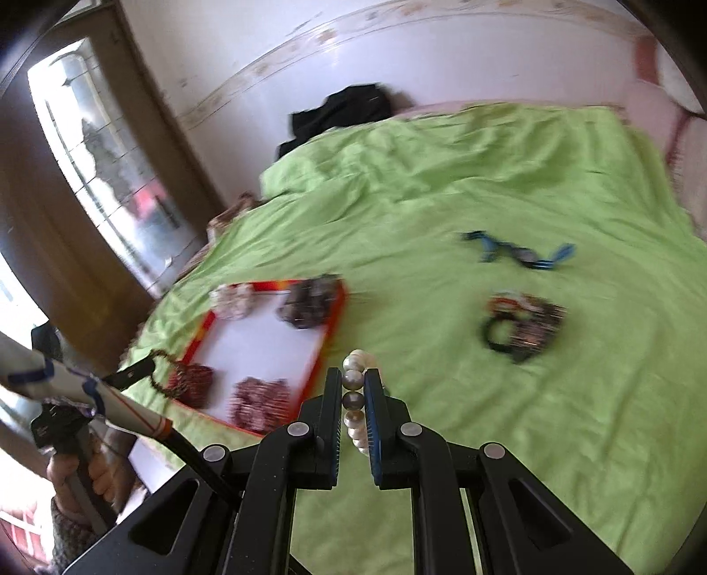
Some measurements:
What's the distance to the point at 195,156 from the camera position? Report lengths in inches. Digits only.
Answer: 40.5
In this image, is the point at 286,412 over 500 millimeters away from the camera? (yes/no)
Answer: No.
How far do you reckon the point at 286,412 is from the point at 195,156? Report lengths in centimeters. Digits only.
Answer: 131.4
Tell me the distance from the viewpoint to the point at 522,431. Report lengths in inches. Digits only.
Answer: 8.3
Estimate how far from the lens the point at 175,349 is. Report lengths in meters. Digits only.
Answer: 0.465
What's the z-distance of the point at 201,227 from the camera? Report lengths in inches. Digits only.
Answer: 45.1
